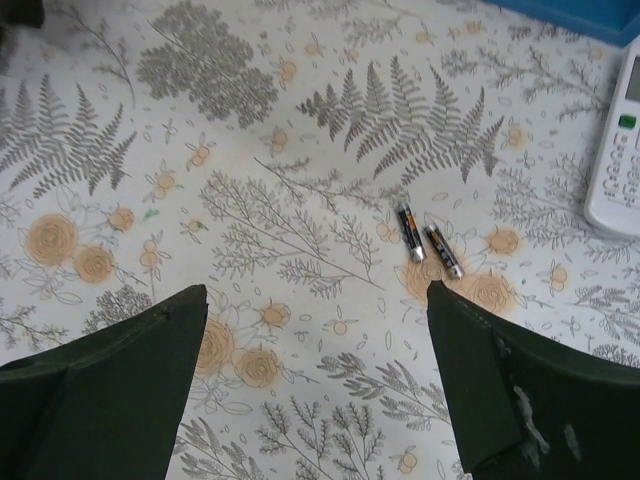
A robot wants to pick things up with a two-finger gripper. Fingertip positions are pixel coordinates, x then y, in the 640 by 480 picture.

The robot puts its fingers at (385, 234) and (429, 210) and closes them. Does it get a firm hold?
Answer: Yes

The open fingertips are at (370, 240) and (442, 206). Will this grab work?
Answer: Yes

